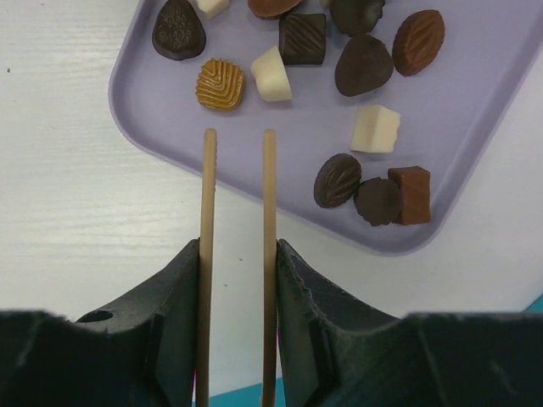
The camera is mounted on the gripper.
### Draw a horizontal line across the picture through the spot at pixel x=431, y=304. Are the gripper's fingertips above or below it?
above

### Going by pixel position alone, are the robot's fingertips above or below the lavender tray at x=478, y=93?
below

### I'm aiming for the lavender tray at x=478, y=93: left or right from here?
right

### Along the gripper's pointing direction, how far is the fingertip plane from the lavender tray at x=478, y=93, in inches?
4.5

